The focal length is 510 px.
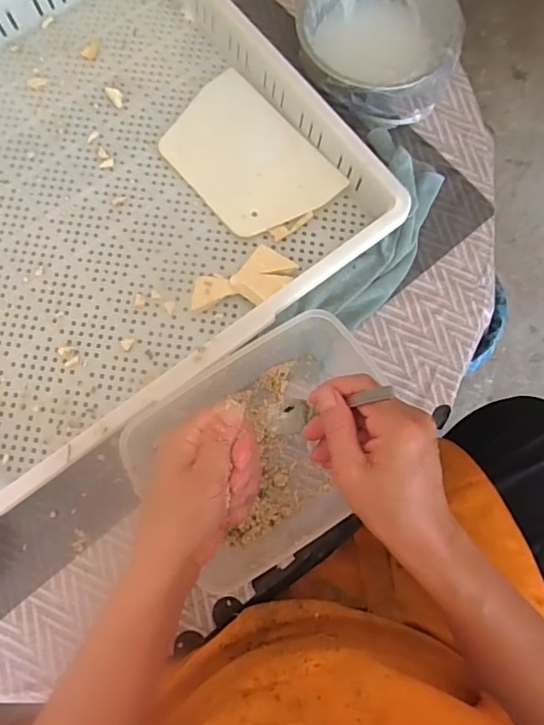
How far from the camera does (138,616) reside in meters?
0.32

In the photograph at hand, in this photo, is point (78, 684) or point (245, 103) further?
point (245, 103)

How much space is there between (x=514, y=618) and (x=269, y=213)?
1.305 ft

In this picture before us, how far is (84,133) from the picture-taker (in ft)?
1.79

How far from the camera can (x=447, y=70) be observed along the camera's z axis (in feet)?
1.79

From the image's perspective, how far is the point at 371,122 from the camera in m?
0.55

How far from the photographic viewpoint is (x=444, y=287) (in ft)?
1.65

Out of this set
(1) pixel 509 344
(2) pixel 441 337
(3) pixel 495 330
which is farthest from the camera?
(1) pixel 509 344

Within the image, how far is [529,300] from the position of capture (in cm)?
125.4

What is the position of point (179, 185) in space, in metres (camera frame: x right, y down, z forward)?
(-0.096, -0.184, 0.529)

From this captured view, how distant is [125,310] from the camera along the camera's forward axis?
49.6cm

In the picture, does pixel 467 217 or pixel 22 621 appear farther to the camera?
pixel 467 217

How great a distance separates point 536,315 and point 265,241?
3.209ft

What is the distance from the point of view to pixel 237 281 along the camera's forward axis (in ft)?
1.56

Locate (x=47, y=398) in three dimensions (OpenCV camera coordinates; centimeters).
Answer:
(-20.9, 3.3, 47.5)

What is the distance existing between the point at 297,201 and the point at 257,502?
29.6 centimetres

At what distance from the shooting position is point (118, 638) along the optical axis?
31.6 cm

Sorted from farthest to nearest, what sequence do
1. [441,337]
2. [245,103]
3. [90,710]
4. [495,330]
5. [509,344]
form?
[509,344]
[495,330]
[245,103]
[441,337]
[90,710]

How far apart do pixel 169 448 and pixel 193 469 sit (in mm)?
20

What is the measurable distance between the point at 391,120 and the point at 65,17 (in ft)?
1.28

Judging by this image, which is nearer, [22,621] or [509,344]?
[22,621]

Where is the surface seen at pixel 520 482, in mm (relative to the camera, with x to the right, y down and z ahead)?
(252, 122, 518)

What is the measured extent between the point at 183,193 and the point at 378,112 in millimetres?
222
